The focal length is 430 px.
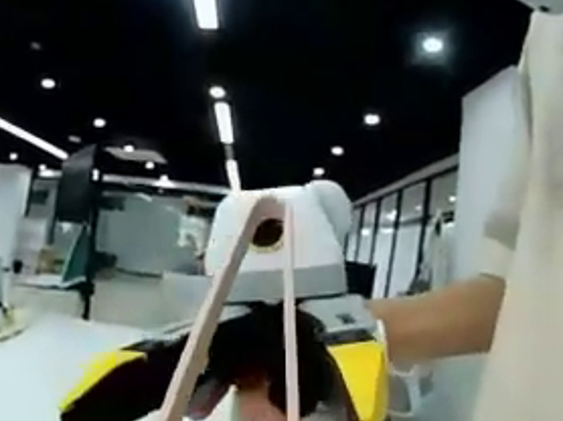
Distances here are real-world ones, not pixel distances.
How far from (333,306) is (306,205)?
0.060 m

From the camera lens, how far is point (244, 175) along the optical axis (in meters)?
5.743

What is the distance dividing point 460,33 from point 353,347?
317.2 cm

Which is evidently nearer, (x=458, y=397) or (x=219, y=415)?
(x=219, y=415)

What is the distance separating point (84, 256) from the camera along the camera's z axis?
1.934 metres

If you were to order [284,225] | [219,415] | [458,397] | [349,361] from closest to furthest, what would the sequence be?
[349,361] < [284,225] < [219,415] < [458,397]

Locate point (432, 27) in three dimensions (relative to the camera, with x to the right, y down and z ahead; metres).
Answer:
(1.060, -1.357, 2.769)

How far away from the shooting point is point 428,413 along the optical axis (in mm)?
2322

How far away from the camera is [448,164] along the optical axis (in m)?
4.322

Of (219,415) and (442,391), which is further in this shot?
(442,391)

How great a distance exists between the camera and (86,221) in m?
1.849

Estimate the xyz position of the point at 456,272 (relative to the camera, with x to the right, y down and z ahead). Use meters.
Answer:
(1.153, 0.379, 2.639)

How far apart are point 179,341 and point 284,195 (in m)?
0.099

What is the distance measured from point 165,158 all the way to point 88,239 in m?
3.795

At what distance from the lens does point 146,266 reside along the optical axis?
205.48 inches

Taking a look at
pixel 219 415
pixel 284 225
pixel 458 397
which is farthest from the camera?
pixel 458 397

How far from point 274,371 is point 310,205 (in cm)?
9.5

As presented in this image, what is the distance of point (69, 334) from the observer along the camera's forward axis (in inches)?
56.01

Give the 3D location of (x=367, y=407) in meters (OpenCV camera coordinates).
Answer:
(0.026, 0.059, 0.119)

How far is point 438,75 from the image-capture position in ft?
10.968

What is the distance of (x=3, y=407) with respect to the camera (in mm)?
704

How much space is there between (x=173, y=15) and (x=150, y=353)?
134.37 inches

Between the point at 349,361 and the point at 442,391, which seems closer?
the point at 349,361
